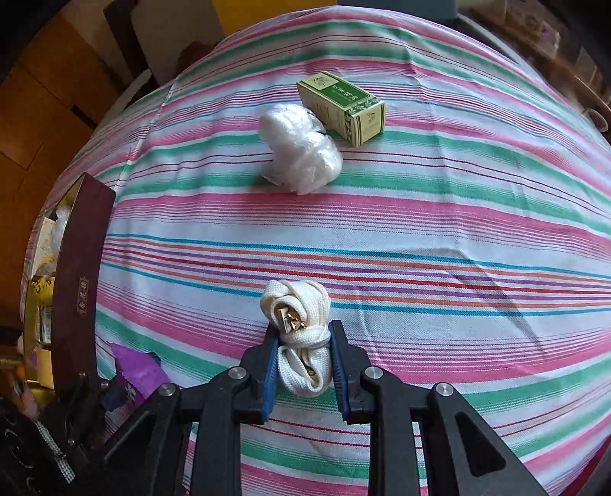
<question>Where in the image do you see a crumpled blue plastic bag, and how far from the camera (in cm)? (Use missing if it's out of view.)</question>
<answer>missing</answer>
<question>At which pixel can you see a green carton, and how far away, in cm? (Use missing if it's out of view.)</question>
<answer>(342, 106), 13.1 cm</answer>
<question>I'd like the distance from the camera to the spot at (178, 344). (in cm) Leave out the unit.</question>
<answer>13.7</answer>
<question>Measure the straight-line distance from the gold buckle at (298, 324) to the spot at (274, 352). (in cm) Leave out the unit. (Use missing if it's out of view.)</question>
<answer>1.6</answer>
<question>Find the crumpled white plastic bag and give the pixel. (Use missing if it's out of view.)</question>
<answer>(299, 152)</answer>
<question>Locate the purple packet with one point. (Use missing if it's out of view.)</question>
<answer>(139, 372)</answer>
